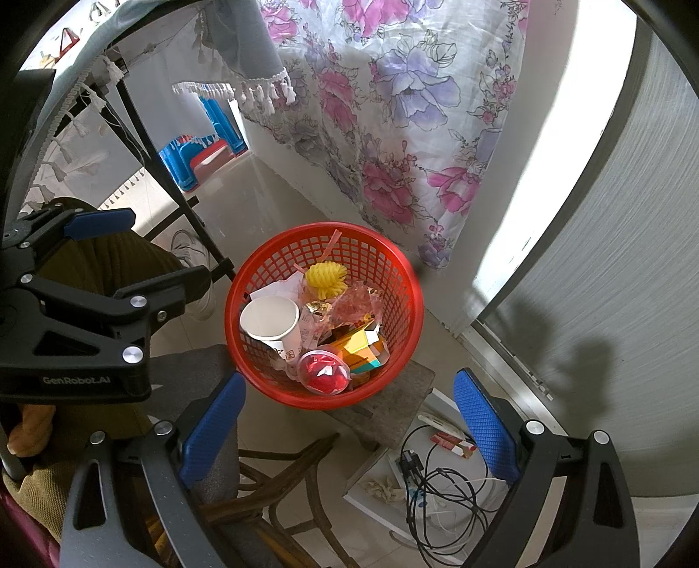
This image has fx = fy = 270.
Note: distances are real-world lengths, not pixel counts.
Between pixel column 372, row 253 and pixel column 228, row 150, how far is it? 47.5 inches
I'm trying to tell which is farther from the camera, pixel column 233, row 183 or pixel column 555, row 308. Pixel column 233, row 183
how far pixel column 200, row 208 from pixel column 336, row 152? 33.8 inches
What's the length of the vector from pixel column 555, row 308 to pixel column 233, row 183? 48.8 inches
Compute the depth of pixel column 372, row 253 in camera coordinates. 12.5 inches
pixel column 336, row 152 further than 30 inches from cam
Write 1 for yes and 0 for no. 0
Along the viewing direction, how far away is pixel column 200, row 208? 39.4 inches
